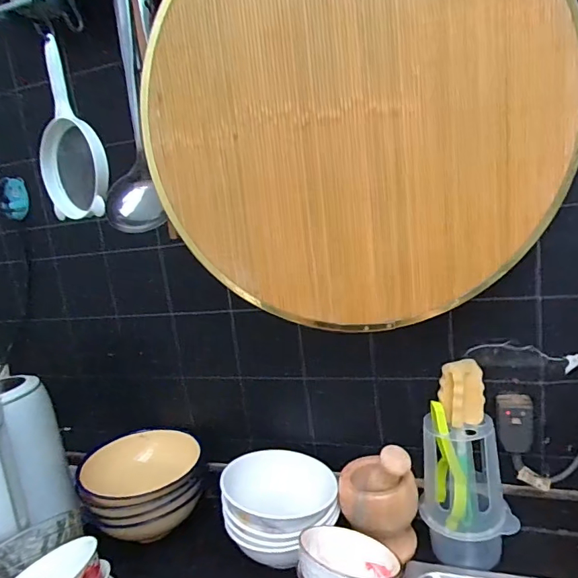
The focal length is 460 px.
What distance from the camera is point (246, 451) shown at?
2.434 ft

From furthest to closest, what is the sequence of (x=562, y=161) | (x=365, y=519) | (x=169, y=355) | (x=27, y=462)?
(x=169, y=355)
(x=27, y=462)
(x=365, y=519)
(x=562, y=161)

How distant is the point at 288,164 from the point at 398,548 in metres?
0.507

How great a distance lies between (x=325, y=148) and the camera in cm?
49.0

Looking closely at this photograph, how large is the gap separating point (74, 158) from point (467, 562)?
0.735 metres

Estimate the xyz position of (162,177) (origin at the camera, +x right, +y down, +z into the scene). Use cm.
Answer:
(-14.0, -12.4, 51.1)

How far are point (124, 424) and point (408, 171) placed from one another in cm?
64.9

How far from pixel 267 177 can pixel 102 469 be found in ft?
1.768

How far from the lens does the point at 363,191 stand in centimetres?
49.7

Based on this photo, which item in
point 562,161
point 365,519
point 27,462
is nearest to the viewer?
point 562,161

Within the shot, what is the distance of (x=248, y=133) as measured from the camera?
49.4 cm

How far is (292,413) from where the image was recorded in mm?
737

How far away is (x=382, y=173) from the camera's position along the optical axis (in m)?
0.491

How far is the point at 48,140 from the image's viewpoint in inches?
23.56

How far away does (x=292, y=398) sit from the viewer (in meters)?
0.733

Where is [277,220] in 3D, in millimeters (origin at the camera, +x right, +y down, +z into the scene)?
(-13, -76, 513)

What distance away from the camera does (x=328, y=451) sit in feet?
2.361

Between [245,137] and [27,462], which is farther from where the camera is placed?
[27,462]

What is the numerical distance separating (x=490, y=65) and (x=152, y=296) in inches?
23.11

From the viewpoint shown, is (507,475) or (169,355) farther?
(169,355)

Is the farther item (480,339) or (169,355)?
(169,355)

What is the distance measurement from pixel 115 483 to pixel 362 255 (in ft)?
1.697

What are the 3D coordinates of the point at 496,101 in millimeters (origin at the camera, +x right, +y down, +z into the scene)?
(212, -191, 473)
